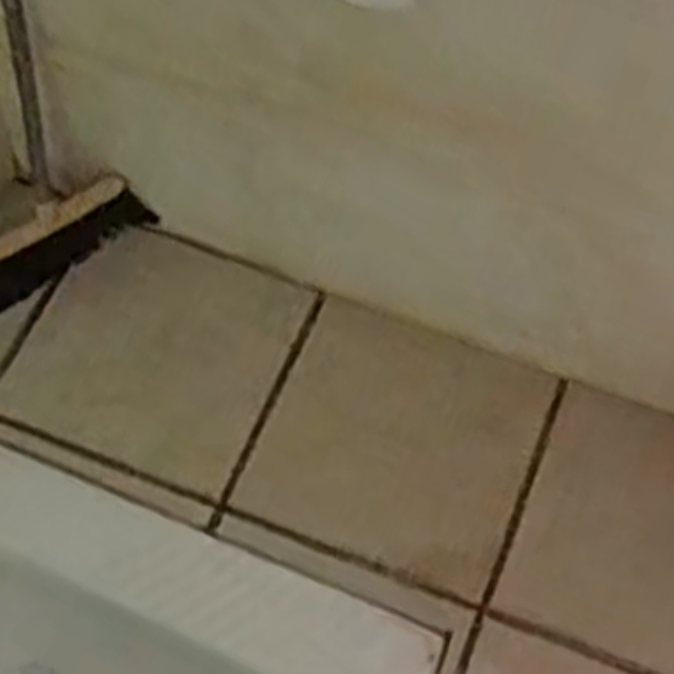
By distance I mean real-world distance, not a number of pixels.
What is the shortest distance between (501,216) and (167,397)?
434mm

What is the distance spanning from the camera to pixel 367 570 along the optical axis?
4.358ft

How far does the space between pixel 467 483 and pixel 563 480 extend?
0.367ft

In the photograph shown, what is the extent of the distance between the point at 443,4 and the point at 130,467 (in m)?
0.623

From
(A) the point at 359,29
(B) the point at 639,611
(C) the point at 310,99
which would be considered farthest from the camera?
(B) the point at 639,611

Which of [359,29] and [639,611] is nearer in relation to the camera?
[359,29]

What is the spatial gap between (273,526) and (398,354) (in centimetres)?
26.9

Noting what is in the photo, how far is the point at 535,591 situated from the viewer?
1439 millimetres

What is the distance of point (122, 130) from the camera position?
1409mm

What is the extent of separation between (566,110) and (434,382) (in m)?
0.437

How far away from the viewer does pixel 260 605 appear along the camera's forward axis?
4.359 ft

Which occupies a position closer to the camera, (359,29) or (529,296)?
(359,29)

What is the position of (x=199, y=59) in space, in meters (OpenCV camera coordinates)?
(-0.143, -0.288, 1.283)

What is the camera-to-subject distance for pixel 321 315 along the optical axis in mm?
1482

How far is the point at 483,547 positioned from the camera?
56.59 inches

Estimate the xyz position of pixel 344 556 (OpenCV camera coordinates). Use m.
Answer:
(0.008, 0.236, 1.333)

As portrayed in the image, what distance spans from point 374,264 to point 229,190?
0.189 metres

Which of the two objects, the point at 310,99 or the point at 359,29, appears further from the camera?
the point at 310,99

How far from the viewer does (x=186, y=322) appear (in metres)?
1.509

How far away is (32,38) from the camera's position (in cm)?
133.0

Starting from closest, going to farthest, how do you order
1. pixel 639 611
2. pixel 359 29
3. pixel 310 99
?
pixel 359 29, pixel 310 99, pixel 639 611

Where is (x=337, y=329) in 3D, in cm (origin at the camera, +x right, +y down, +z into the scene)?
(0.0, -0.8, 148.3)

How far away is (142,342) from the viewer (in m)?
1.498
